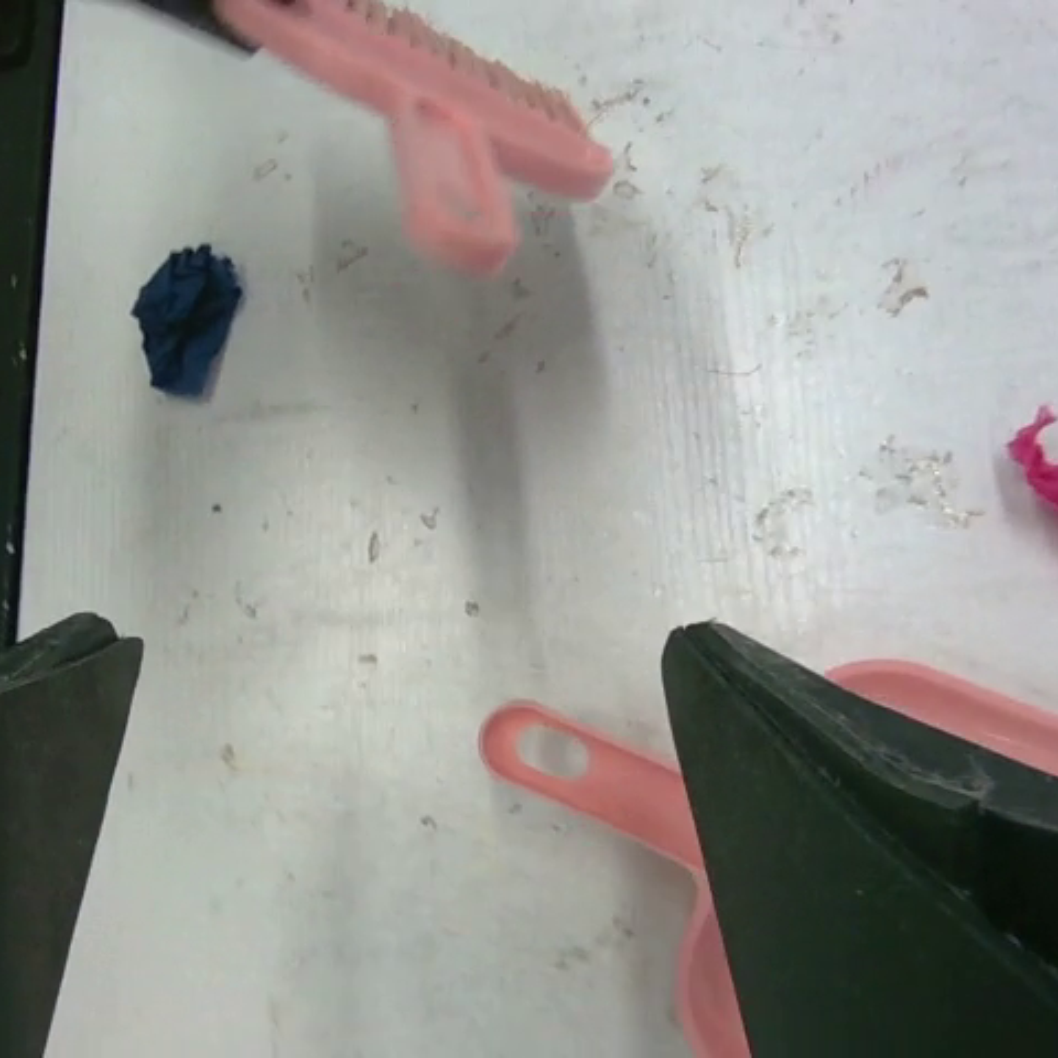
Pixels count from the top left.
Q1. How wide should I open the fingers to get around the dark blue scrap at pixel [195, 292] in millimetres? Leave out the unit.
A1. 39

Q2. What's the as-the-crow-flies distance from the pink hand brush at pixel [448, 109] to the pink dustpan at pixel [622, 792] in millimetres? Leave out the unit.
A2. 198

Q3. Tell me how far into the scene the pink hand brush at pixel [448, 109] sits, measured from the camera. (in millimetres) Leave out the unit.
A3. 211

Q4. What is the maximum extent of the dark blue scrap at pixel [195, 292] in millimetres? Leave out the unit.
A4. 62

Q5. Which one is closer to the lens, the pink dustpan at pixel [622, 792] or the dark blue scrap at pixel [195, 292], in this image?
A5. pink dustpan

